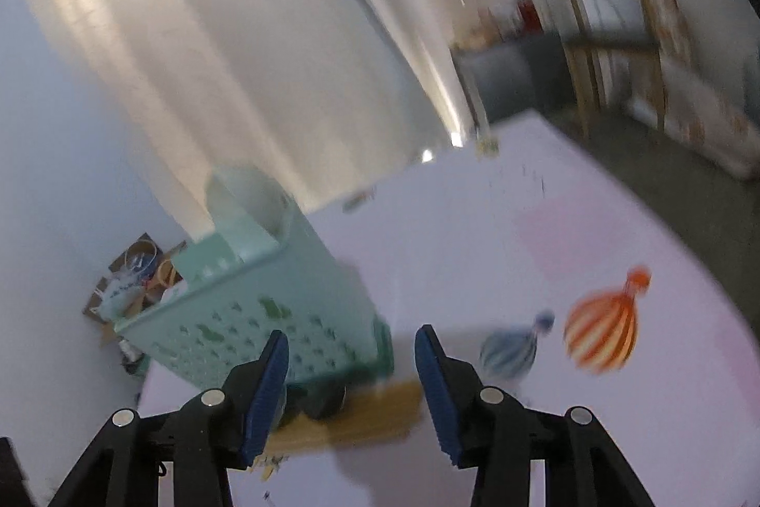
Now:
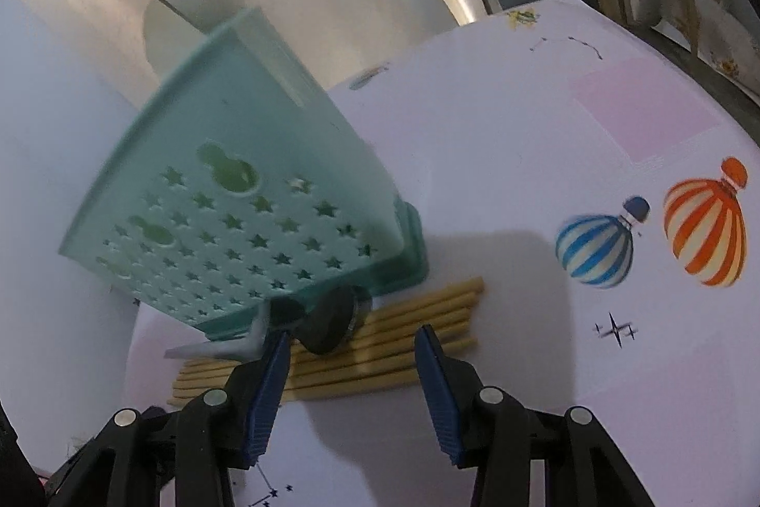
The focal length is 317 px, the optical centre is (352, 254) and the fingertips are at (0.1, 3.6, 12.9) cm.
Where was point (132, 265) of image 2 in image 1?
[182, 351]
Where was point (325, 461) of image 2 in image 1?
[324, 495]
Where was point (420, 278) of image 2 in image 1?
[388, 373]
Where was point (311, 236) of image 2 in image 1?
[318, 347]
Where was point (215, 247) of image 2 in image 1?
[253, 349]
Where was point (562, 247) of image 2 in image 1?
[486, 350]
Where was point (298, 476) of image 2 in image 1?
[301, 506]
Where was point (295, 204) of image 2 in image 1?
[310, 329]
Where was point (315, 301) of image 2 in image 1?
[316, 387]
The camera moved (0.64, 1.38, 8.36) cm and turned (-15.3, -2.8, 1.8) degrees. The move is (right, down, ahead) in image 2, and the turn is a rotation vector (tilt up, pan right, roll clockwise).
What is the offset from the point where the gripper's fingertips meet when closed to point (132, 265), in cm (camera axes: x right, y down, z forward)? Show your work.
Same point in image 1: (182, 351)
Lens distortion: too large to triangulate
Depth by eye ≈ 15.0 cm
Right of the camera ≈ -12.7 cm
Down from the camera ≈ 0.6 cm
From the fingertips = (right, down, depth) - fingertips = (-12.7, 0.6, 15.0) - (0.1, 3.6, 12.9) = (-12.8, -3.0, 2.1) cm
Would closing now pinch that exact spot? no
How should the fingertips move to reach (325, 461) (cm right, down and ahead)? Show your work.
Same point in image 1: (324, 495)
Lens distortion: too large to triangulate
Depth by eye ≈ 13.6 cm
Right of the camera ≈ -1.4 cm
Down from the camera ≈ 10.5 cm
From the fingertips = (right, down, depth) - fingertips = (-1.4, 10.5, 13.6) - (0.1, 3.6, 12.9) = (-1.5, 6.9, 0.7) cm
Would closing now pinch that exact spot? no
